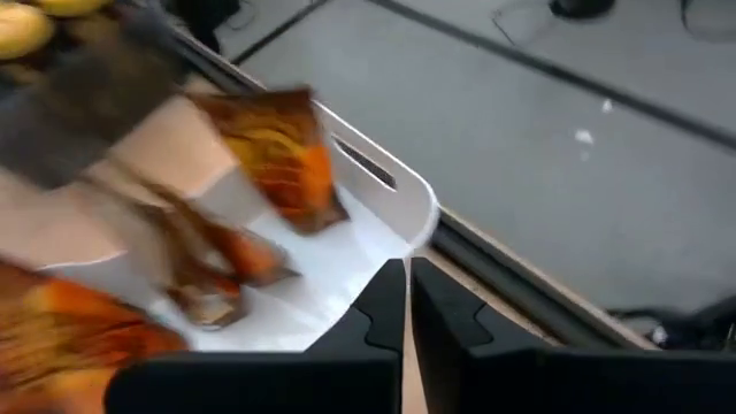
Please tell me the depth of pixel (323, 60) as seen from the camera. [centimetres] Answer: Roughly 171.4 cm.
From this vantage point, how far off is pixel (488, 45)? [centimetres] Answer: 159.1 cm or so.
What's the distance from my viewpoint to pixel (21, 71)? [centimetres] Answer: The camera is 28.3 cm from pixel (21, 71).
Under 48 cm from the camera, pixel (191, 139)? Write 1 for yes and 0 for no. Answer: 1
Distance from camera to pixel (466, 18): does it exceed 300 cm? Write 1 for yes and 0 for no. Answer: 0
